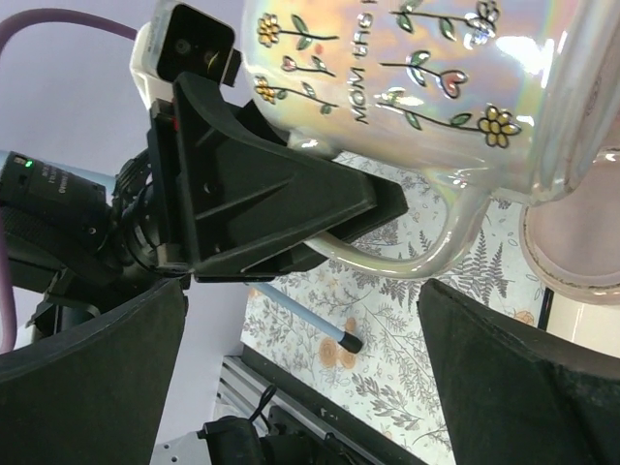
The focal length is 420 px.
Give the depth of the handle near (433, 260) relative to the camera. 14.2 cm
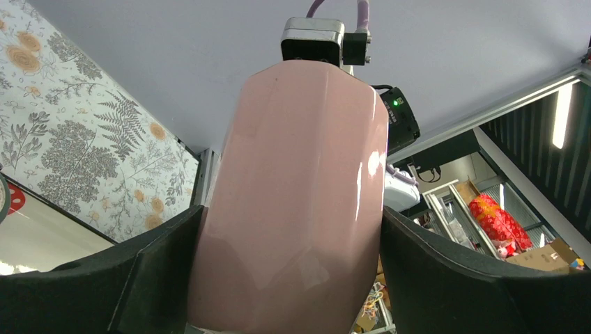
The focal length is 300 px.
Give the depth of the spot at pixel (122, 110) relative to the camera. 55.8 cm
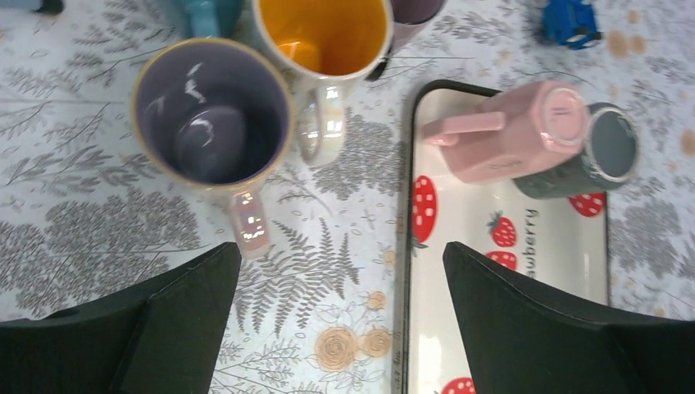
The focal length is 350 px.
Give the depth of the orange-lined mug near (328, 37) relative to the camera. 29.9 cm
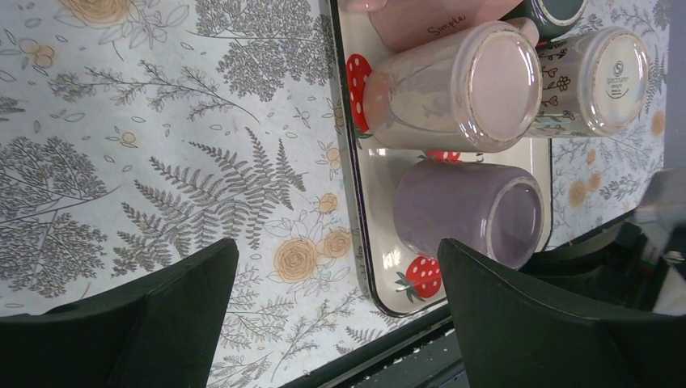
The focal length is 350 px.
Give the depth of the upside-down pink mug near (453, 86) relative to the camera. 21.6 cm
